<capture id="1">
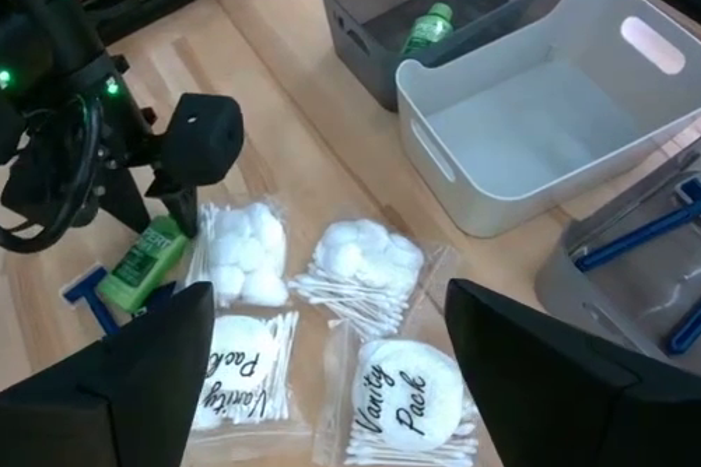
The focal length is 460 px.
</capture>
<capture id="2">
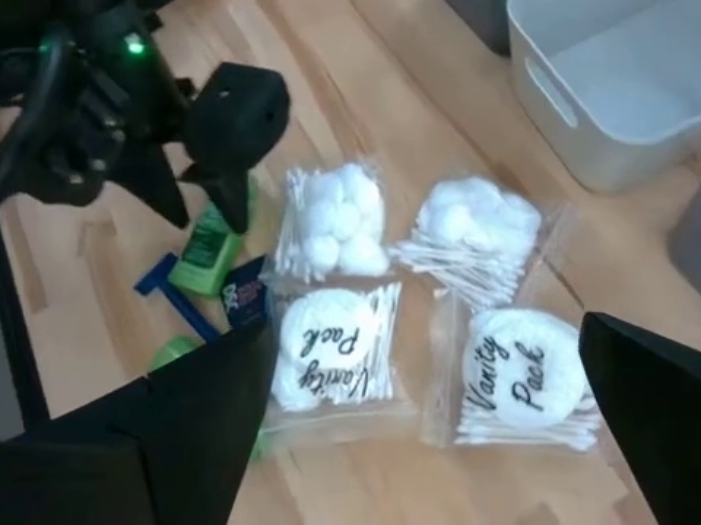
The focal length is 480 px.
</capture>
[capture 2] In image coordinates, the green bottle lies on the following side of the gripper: left.
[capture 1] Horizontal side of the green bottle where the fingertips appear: right
